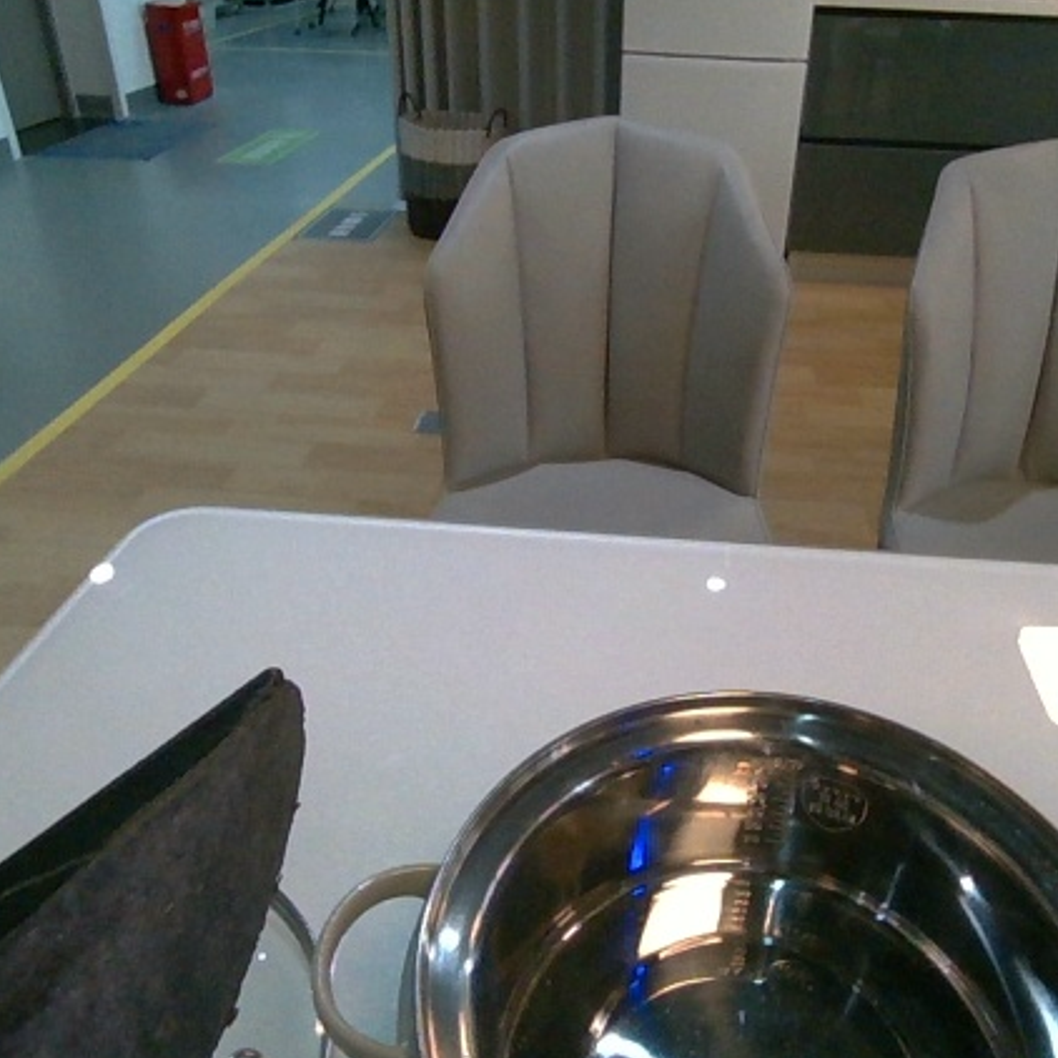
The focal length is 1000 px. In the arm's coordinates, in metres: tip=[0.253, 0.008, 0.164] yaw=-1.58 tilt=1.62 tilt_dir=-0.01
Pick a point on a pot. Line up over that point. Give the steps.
Pot: at (821, 713)
Spot straight below the gripper: below the image
Gap right in the image: about 0.085 m
Gap up in the image: about 0.251 m
Image right, in the arm's axes = (cos(yaw), sin(yaw)) = (cos(-1.58), sin(-1.58)) = (-0.009, -1.000)
Image up, in the arm's axes = (-sin(yaw), cos(yaw)) = (1.000, -0.009)
Move = gap right * image right + gap up * image up = 0.085 * (-0.009, -1.000) + 0.251 * (1.000, -0.009) = (0.250, -0.087) m
Goal = tip + move = (0.253, 0.008) + (0.250, -0.087) = (0.503, -0.079) m
Length of the move = sqrt(0.250^2 + (-0.087)^2) = 0.265 m
Lined up to begin with (within 0.02 m)? 0.265 >= 0.02, so no
